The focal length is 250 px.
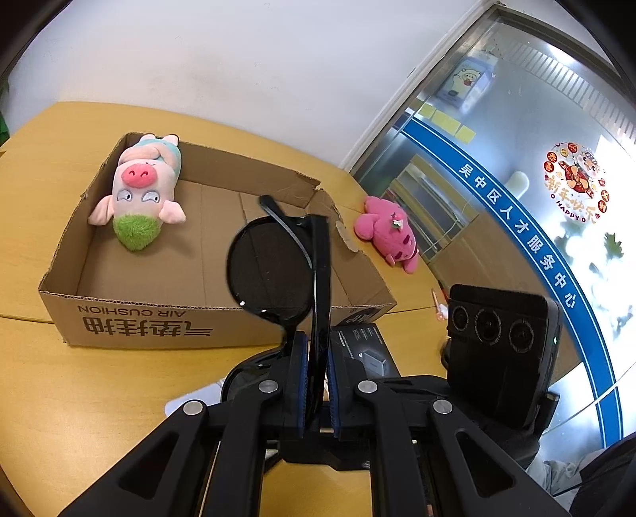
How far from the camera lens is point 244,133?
0.784 meters

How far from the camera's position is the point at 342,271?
0.474 meters

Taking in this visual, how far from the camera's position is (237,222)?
418 millimetres

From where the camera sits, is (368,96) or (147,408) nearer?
(147,408)

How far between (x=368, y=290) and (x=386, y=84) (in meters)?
0.989

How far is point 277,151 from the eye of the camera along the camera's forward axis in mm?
825

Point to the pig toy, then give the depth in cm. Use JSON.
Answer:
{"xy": [139, 190], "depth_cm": 22.2}

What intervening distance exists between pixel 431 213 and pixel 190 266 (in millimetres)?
935

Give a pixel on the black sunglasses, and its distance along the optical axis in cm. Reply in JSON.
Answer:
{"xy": [278, 271], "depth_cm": 11.7}

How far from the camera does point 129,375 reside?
176 millimetres

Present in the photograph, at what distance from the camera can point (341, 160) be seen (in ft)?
3.662

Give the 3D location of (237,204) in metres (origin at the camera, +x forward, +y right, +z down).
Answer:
(0.454, -0.150, -0.135)

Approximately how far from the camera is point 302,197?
0.566 metres

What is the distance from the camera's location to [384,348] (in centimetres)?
35.1

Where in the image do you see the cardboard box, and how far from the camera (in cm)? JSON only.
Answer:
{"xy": [158, 317], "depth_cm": 17.1}

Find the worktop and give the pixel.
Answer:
(99, 398)

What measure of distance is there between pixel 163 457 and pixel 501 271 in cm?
95.1

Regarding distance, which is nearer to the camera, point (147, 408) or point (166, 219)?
point (147, 408)

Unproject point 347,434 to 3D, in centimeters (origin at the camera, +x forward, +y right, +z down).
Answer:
(6.3, 1.0, 4.9)

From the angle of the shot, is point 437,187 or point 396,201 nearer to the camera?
point 437,187

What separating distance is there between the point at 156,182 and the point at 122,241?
8.6 centimetres
